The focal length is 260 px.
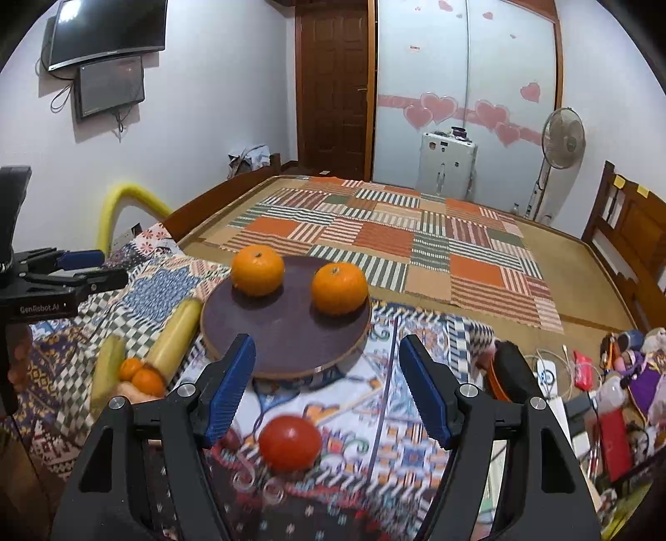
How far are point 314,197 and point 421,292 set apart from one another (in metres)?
0.683

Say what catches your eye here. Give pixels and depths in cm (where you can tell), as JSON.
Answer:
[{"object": "round dark plate", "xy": [287, 333], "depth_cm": 27.9}, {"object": "standing fan", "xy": [561, 141]}, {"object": "red tomato-like fruit", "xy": [289, 443], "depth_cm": 15.2}, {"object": "white appliance", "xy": [448, 165], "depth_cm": 143.2}]

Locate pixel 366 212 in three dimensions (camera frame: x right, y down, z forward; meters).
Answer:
(0.161, -0.251, 0.984)

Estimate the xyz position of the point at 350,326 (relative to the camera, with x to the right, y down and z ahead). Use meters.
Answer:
(0.027, 0.055, 0.276)

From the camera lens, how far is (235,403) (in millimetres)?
85

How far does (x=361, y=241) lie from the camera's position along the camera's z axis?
0.810 metres

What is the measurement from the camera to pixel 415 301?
59.9 cm

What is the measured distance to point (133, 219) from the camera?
3.741 feet

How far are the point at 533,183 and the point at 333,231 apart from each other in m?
1.889

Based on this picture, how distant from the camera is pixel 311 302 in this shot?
0.316m

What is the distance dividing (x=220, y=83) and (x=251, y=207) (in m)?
1.311

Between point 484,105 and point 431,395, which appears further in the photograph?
point 484,105

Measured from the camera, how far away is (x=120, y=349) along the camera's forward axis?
0.740 feet

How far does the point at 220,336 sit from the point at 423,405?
237 millimetres

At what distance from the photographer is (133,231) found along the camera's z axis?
1.163 m

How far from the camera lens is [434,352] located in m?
0.262

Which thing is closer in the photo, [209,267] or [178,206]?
[209,267]

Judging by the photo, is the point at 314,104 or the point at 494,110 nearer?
the point at 494,110
